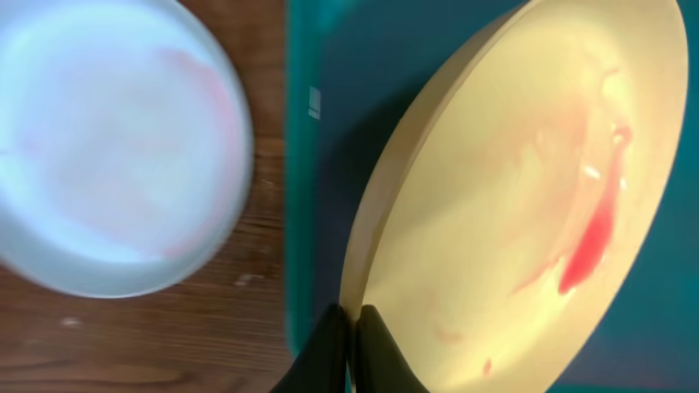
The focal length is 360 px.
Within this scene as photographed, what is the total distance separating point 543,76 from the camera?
11.0cm

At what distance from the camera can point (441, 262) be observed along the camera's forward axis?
0.11 metres

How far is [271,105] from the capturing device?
0.21 meters

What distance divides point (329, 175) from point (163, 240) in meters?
0.12

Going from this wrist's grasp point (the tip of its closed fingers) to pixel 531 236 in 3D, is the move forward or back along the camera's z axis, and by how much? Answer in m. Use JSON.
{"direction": "forward", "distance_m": 0.032}

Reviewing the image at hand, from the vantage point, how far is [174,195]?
0.726 ft

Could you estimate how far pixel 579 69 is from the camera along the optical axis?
0.12 metres

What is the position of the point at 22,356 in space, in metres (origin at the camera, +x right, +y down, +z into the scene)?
(-0.234, 0.113, 0.250)

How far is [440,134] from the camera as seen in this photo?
95mm

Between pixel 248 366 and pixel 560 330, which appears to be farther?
pixel 248 366

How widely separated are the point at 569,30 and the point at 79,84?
257 millimetres

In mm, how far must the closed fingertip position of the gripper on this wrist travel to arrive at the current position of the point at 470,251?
46

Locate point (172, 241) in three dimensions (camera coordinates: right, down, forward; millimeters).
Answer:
(-114, 28, 225)

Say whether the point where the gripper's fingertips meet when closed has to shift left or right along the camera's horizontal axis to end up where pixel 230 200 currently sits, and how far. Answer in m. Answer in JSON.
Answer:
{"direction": "left", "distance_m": 0.073}

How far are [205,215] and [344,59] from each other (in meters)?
0.13

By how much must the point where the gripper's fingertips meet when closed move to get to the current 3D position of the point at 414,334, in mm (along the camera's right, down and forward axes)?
(21, 10, 17)

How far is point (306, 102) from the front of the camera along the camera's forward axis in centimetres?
20.5

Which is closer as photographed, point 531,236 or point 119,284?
point 531,236

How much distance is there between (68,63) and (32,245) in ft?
0.38

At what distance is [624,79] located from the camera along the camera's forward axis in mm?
127

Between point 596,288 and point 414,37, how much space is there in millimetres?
155

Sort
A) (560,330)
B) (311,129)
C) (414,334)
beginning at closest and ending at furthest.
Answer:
(414,334) < (560,330) < (311,129)

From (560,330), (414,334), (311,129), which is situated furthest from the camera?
(311,129)

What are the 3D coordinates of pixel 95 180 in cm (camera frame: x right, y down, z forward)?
(-16.3, -1.1, 22.3)

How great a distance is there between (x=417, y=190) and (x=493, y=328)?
69mm

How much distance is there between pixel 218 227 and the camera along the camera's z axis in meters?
0.22

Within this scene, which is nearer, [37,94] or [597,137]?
[597,137]
